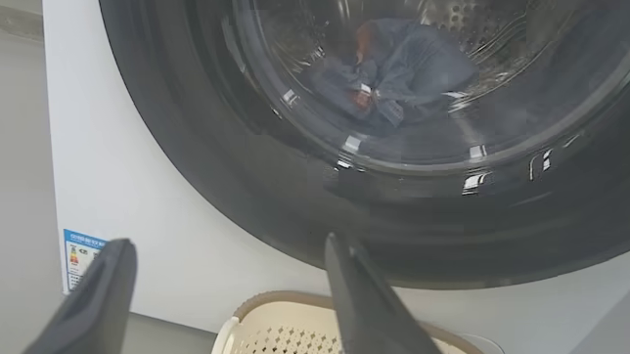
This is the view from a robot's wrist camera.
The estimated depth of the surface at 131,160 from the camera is 18 inches.
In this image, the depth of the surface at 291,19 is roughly 16 inches.
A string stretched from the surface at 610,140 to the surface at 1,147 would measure 36 inches.
